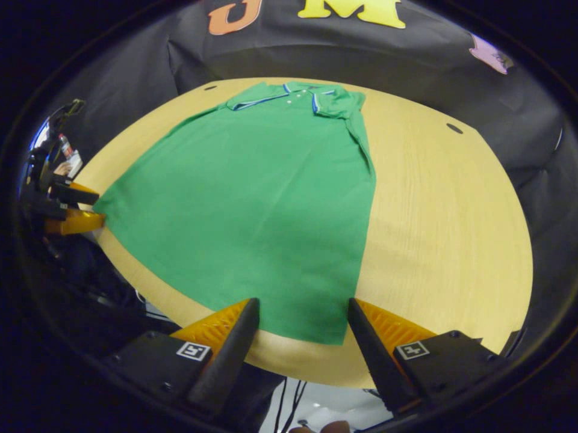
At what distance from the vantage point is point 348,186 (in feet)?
0.680

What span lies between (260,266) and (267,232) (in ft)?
0.121

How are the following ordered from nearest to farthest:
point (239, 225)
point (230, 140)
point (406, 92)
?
1. point (239, 225)
2. point (230, 140)
3. point (406, 92)

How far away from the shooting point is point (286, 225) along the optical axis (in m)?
0.181

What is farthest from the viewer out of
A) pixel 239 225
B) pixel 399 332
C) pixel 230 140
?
pixel 230 140

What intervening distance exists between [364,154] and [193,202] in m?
0.233

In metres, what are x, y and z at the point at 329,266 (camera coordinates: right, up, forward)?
(0.034, -0.048, 0.156)

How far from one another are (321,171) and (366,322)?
0.188 metres

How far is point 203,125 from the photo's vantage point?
314mm

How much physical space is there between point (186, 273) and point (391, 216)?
0.704ft

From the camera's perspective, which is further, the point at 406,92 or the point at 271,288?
the point at 406,92

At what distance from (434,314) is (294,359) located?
0.134 m

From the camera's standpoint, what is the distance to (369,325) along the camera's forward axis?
0.093 m

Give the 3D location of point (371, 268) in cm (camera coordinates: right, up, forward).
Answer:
(7.2, -5.2, 15.2)

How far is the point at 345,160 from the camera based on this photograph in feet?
0.770

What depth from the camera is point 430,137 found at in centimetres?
28.6

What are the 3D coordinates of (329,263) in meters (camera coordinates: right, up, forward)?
(0.034, -0.045, 0.158)

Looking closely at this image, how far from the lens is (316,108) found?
12.76 inches

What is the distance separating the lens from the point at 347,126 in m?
0.287

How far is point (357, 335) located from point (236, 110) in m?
0.456

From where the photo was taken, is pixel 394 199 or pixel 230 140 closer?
pixel 394 199

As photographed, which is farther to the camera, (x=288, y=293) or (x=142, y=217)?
(x=142, y=217)

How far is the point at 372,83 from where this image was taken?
17.65 inches
